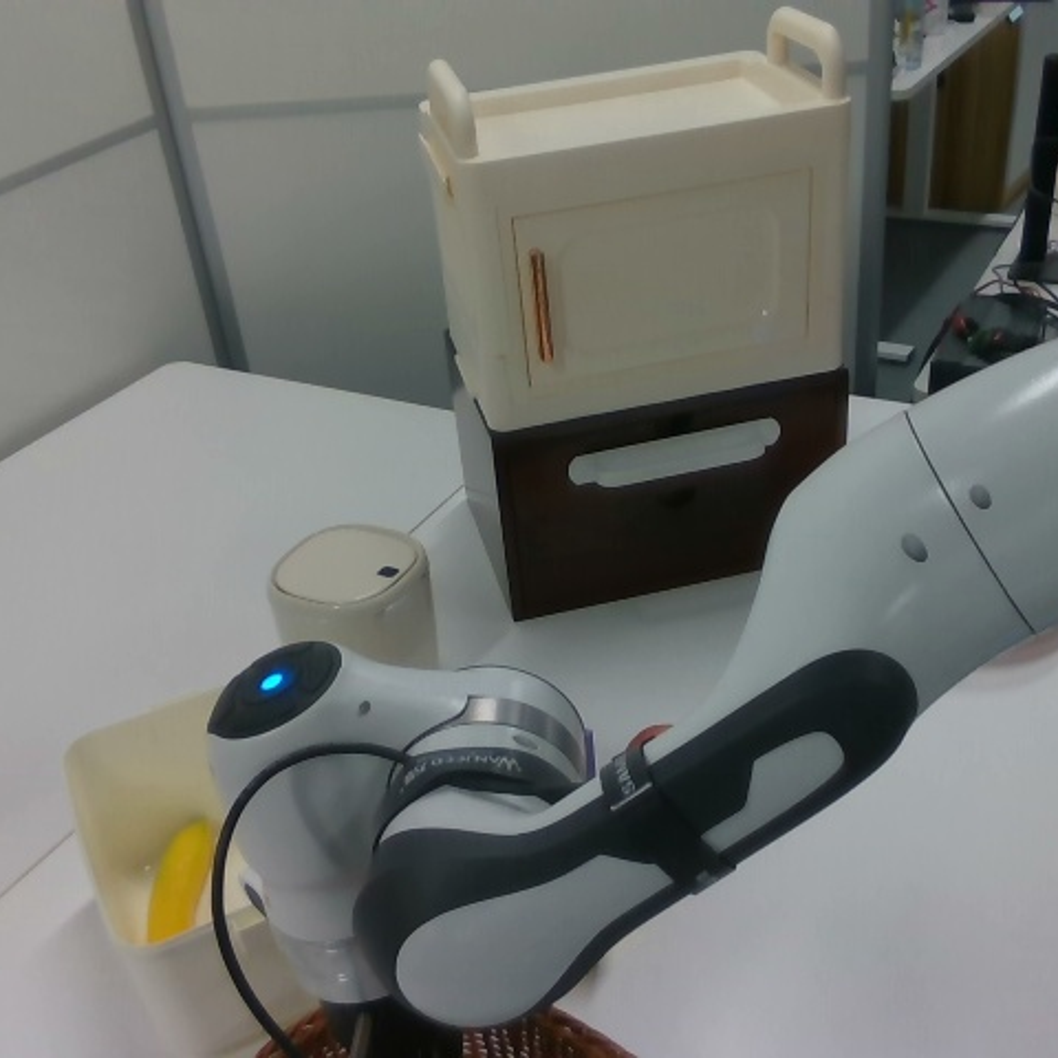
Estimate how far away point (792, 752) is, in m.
0.526
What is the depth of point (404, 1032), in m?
0.707
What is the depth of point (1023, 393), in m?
0.529
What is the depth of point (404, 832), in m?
0.578
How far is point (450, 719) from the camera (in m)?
0.626
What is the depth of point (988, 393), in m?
0.539
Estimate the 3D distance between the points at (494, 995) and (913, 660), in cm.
21.8
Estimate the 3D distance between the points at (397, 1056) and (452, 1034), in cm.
8.0
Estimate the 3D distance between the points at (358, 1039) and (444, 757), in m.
0.203
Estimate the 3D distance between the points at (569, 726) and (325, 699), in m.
0.120
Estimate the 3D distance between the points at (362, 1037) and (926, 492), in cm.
41.5
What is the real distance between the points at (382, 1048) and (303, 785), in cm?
18.5
